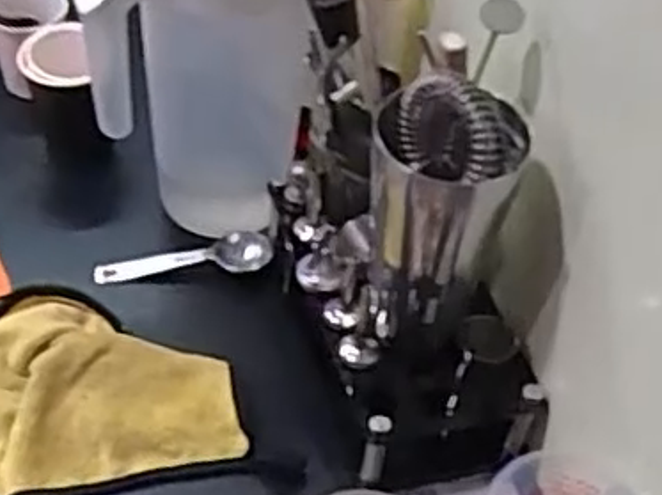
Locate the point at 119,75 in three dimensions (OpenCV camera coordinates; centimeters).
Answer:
(-14.0, -11.3, 70.2)

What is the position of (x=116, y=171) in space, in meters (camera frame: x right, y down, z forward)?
(-0.170, -0.060, 0.834)

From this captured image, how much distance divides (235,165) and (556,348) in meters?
0.293

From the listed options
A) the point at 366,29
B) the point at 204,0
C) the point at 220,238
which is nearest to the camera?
the point at 204,0

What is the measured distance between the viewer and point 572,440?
69.4 centimetres

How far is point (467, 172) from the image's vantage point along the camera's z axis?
59.7cm

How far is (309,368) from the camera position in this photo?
31.19 inches

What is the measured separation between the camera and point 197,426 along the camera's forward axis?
2.263 feet

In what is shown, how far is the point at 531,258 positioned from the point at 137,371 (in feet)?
0.907

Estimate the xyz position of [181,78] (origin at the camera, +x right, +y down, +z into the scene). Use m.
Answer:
(-0.103, -0.115, 0.734)

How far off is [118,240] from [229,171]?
0.350ft

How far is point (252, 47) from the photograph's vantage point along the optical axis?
0.673 meters

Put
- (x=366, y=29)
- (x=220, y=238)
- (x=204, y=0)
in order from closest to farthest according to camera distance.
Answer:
(x=204, y=0), (x=366, y=29), (x=220, y=238)

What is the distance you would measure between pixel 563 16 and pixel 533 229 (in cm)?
16.1

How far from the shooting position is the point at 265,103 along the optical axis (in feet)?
2.408

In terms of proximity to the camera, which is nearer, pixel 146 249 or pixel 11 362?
pixel 11 362

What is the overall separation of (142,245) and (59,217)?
0.086 metres

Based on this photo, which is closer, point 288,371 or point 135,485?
point 135,485

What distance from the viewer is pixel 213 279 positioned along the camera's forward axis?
796 millimetres

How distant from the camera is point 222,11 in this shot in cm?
65.1

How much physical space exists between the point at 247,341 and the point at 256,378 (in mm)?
30

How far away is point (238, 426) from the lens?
696 millimetres

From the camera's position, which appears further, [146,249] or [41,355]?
[146,249]
